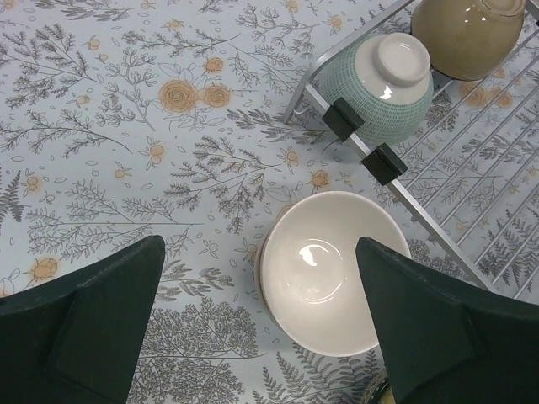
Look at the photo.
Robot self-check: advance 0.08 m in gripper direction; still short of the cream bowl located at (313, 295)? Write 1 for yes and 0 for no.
0

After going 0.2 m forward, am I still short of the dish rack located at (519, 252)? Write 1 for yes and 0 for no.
0

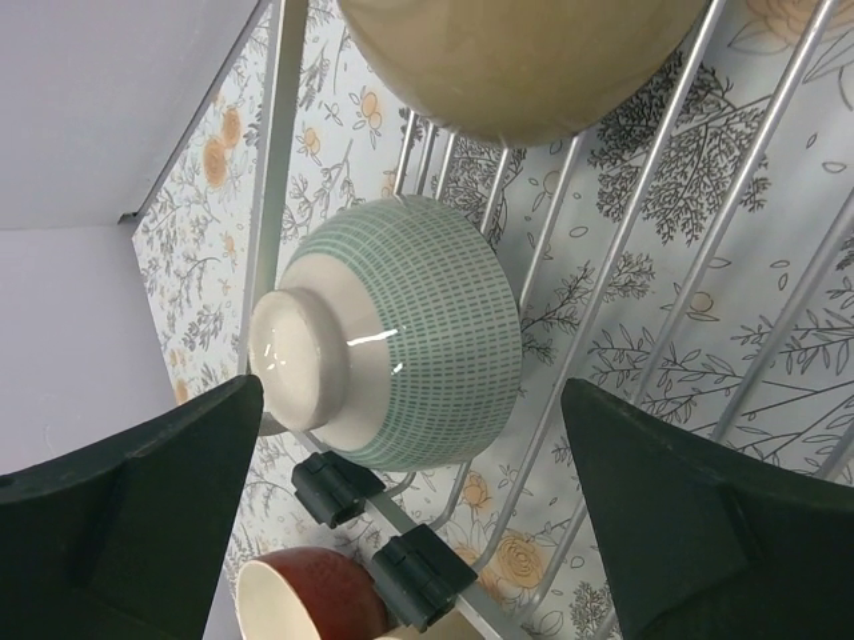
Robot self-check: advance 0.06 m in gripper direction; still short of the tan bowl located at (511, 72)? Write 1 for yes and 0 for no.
0

